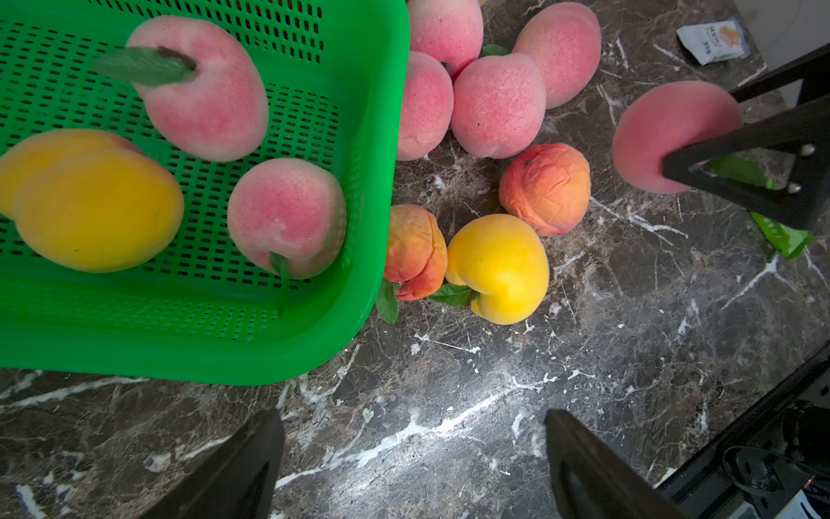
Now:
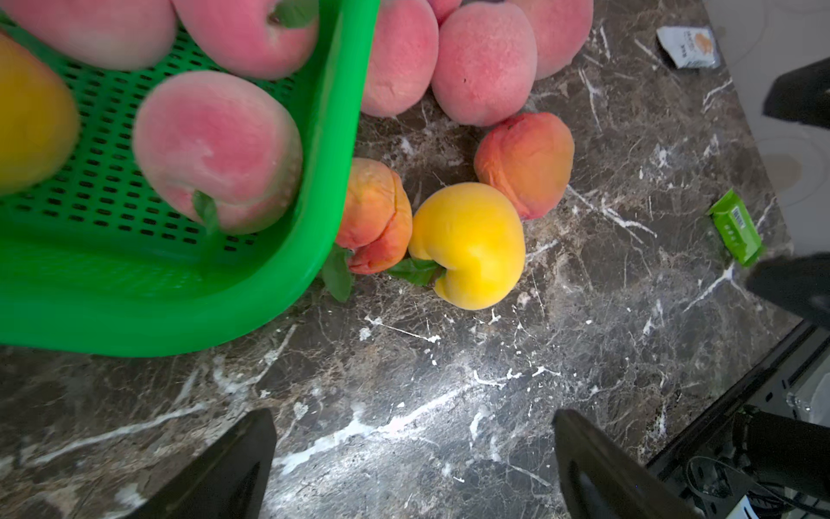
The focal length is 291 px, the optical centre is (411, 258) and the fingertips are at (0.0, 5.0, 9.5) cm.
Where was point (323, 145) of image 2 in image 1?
[365, 212]
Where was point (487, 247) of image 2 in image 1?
[513, 273]
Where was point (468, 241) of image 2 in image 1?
[496, 270]
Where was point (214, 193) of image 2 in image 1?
[287, 254]
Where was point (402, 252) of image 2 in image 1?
[440, 281]
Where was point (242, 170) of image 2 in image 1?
[307, 235]
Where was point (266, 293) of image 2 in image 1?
[334, 332]
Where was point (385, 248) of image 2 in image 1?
[426, 281]
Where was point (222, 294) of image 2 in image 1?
[301, 336]
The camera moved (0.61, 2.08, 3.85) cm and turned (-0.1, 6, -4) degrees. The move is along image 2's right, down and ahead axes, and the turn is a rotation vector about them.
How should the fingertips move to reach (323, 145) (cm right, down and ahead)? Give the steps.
Same point in image 1: (365, 212)
Lens distortion: small
Corrected for the turn = (365, 212) rotated by (0.1, -6, 4) degrees = (337, 206)
Disparity in y = 206 − 145 = 61 px
Pixels from centre = 206 − 258 = -52 px
Depth = (focal length × move down − pixels from centre × move ahead) ÷ disparity = (291 × 2.08 − (-52) × 3.85) ÷ 61 = (605.28 − (-200.2)) ÷ 61 = 805.48 ÷ 61 = 13.2 cm
Right of the camera ≈ -4.0 cm
Down from the camera ≈ -4.8 cm
From the fingertips = (right, down, depth) − fingertips = (-4.0, -4.8, 13.2) − (0.0, 5.0, 9.5) = (-4.0, -9.8, 3.7) cm
Between the fingers? no
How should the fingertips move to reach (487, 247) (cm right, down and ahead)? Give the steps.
Same point in image 1: (513, 273)
Lens distortion: small
Corrected for the turn = (513, 273) rotated by (0.1, -6, 4) degrees = (479, 278)
Disparity in y = 278 − 247 = 31 px
Pixels from centre = 278 − 258 = 20 px
Depth = (focal length × move down − pixels from centre × move ahead) ÷ disparity = (291 × 2.08 − 20 × 3.85) ÷ 31 = (605.28 − 77) ÷ 31 = 528.28 ÷ 31 = 17.0 cm
Right of the camera = (x − centre x) × depth ÷ focal length = (487 − 411) × 17.0 ÷ 291 = 4.4 cm
Down from the camera = (y − centre y) × depth ÷ focal length = (247 − 258) × 17.0 ÷ 291 = -0.6 cm
From the fingertips = (right, down, depth) − fingertips = (4.4, -0.6, 17.0) − (0.0, 5.0, 9.5) = (4.4, -5.6, 7.5) cm
Between the fingers? no
